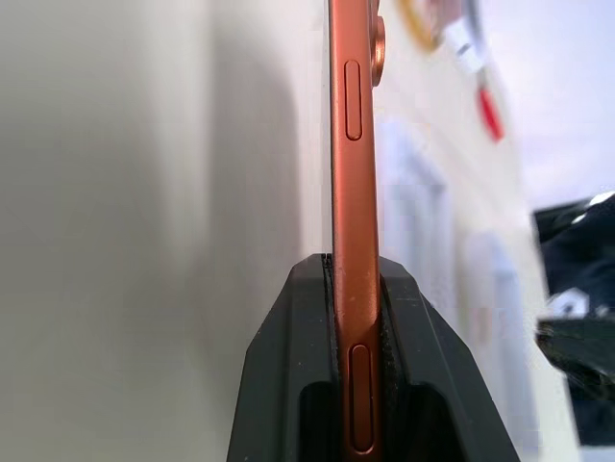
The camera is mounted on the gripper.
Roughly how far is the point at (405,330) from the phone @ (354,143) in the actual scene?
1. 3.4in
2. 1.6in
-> 2.
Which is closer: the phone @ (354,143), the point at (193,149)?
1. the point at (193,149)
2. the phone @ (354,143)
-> 2.
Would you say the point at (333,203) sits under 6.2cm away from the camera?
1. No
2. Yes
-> 1.
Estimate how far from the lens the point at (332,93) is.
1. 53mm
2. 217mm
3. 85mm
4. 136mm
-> 3.
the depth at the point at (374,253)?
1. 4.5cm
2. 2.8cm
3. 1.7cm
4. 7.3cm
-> 4.
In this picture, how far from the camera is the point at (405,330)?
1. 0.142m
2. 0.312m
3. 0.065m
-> 3.
